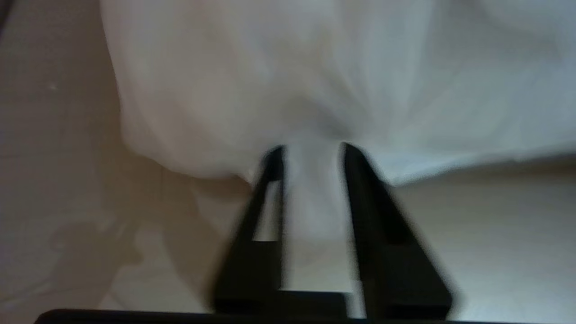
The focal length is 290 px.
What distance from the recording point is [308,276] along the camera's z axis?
788 mm

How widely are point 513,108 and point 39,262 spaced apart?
3.396 feet

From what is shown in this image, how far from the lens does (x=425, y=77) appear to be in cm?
38.1

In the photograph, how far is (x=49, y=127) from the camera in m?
0.91

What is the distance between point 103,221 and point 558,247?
134.3 cm

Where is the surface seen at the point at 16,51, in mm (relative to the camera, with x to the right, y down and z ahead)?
(-962, -406, 1044)

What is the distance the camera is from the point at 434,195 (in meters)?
0.96

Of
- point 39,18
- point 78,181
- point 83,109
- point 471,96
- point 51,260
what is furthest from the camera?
point 39,18

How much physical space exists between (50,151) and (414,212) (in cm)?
111.9

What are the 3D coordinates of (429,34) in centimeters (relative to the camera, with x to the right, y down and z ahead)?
(17.3, -16.0, 35.9)

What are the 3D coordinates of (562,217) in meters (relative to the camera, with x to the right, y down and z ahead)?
(0.917, 0.174, 0.979)

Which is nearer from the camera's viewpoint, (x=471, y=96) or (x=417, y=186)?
(x=471, y=96)

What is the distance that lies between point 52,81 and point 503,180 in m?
1.60

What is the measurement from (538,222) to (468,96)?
85.2cm

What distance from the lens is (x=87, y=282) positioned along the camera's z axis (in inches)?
27.99

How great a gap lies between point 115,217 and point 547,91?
95.3 cm

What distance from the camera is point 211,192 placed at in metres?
0.86

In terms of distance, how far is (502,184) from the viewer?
3.346 ft

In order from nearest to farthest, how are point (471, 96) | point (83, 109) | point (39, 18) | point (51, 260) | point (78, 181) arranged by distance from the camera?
point (471, 96) → point (51, 260) → point (78, 181) → point (83, 109) → point (39, 18)

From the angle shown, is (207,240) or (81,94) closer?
(207,240)

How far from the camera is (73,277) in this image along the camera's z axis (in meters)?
0.71

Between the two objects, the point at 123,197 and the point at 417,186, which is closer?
the point at 123,197

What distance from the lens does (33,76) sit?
39.33 inches
